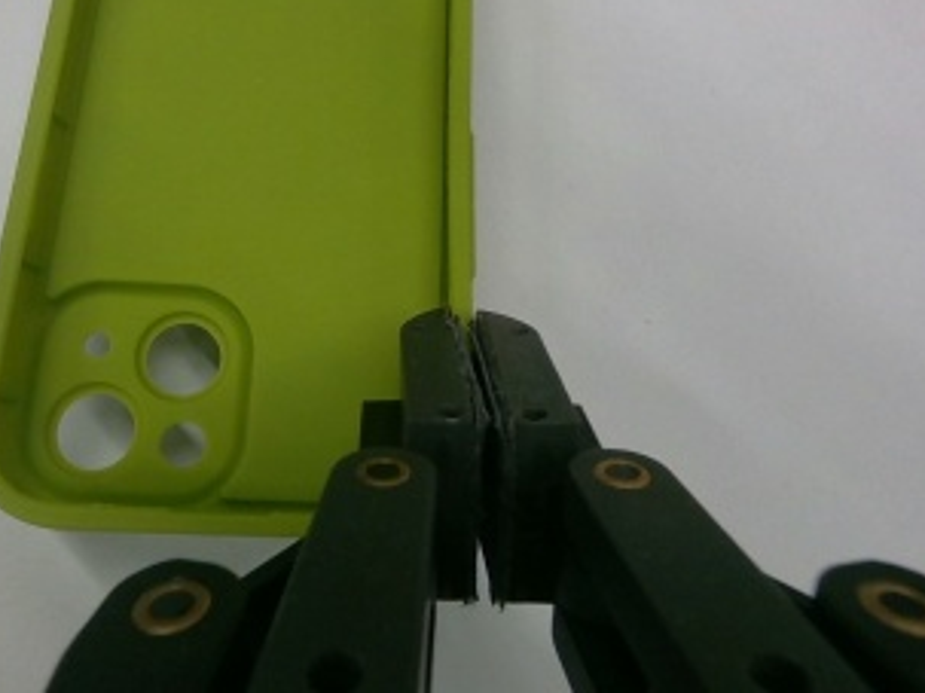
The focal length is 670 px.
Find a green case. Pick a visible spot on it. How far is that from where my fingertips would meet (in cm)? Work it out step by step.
Where the fingertips would meet: pixel (460, 365), depth ≈ 11.2 cm
Green case: pixel (239, 221), depth ≈ 10.0 cm
Ahead = object depth - fingertip depth = 10.0 - 11.2 = -1.2 cm
Right of the fingertips ≈ -3.4 cm
Down from the fingertips ≈ -2.2 cm
Total distance = sqrt(ahead^2 + right^2 + down^2) = sqrt((-1.2)^2 + (-3.4)^2 + (-2.2)^2) = 4.2 cm
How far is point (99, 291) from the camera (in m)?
0.10
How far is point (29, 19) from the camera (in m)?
0.15
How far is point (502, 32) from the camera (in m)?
0.16
